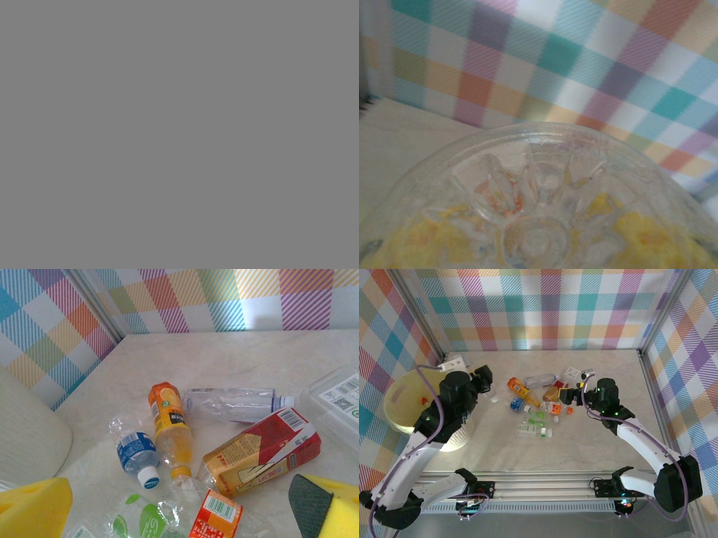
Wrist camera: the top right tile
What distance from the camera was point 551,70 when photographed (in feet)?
1.84

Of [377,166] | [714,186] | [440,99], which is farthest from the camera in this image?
[714,186]

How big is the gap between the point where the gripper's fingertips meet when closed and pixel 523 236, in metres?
0.07

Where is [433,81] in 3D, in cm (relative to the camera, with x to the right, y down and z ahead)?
(-27.8, -14.8, 59.8)

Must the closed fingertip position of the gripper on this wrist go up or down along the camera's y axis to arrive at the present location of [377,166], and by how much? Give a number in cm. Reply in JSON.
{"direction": "down", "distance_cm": 3.5}

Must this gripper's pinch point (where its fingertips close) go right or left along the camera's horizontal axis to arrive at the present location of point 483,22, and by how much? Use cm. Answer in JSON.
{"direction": "left", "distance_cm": 11.9}

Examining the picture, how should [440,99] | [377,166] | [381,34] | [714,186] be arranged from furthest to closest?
[714,186], [440,99], [381,34], [377,166]

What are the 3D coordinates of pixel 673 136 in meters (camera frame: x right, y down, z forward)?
(0.430, 0.004, 0.683)

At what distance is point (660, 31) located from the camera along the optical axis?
489mm

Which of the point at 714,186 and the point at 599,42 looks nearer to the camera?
the point at 599,42

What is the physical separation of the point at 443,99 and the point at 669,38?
601 mm

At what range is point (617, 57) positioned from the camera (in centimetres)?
53.2

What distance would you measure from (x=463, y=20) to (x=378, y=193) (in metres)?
0.41

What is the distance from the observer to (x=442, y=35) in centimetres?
51.7

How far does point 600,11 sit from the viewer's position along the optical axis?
470 mm

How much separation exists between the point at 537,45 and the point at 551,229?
1.532ft

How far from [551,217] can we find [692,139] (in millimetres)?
726

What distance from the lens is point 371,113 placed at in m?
0.58

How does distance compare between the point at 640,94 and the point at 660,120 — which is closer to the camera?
the point at 640,94

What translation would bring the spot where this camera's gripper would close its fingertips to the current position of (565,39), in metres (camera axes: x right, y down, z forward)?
(0.070, -0.258, 0.418)

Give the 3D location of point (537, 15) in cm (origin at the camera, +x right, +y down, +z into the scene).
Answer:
(0.4, -26.3, 48.0)

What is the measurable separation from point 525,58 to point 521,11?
0.343 feet

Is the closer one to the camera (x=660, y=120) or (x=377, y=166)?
(x=377, y=166)

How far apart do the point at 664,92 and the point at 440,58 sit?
1.946 ft

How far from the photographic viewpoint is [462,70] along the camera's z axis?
0.57 meters

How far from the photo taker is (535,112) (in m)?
0.65

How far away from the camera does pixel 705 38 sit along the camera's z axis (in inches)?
19.45
